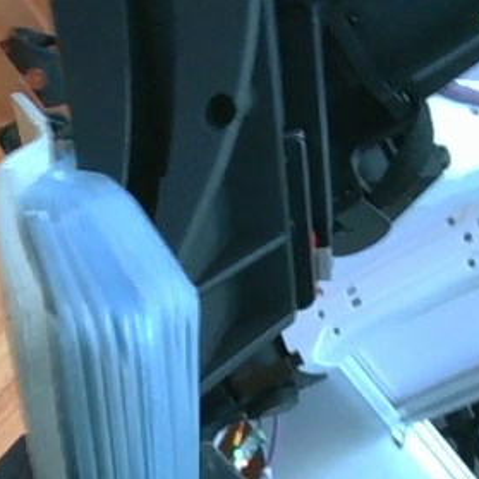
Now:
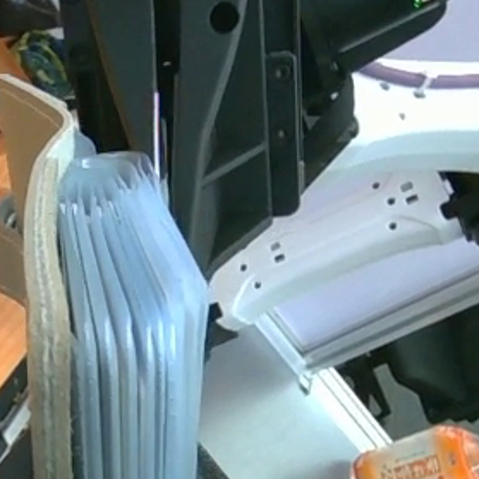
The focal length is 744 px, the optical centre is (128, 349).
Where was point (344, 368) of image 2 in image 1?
[444, 427]
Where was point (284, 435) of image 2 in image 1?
out of view
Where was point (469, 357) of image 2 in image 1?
out of view
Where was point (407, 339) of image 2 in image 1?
out of view
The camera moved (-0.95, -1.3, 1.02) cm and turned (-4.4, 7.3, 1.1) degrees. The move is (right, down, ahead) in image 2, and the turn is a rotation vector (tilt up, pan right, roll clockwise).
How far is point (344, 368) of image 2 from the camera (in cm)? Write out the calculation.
In image 1: (444, 427)
Lens distortion: small
Without the rotation = (444, 427) rotated by (4.4, -7.3, -1.1) degrees = (337, 362)
Disparity in x = 337 - 344 = -7 px, too small to triangulate
Depth ≈ 261.3 cm
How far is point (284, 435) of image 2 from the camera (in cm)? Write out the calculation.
In image 1: out of view, so can't triangulate
Depth ≈ 89.6 cm
